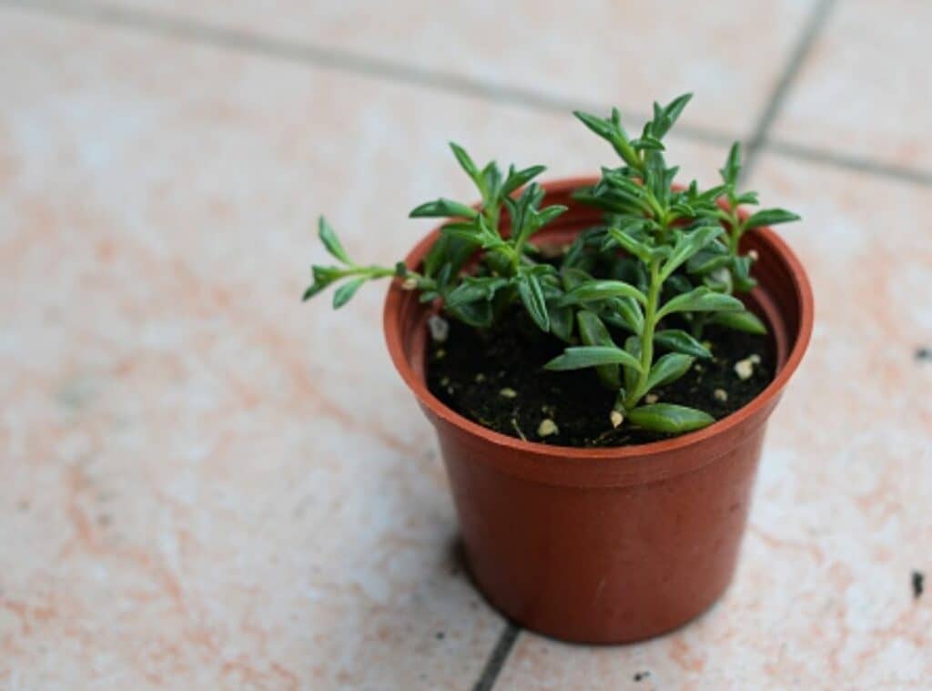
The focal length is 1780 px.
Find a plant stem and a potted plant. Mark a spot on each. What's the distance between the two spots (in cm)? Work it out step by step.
Plant stem: pixel (647, 336), depth ~ 33.6 cm
Potted plant: pixel (595, 378), depth ~ 36.3 cm
Offset in the image plane ~ 1.1 cm
Depth offset = 36.3 - 33.6 = 2.7 cm
Total distance = sqrt(offset in the image plane**2 + depth offset**2) = sqrt(1.1**2 + 2.7**2) = 2.9 cm
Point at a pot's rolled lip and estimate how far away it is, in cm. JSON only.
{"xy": [603, 453], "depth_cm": 33.3}
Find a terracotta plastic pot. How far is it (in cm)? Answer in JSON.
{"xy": [608, 500], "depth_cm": 34.7}
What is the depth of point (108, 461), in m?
0.434
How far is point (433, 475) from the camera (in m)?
0.427
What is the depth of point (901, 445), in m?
0.418
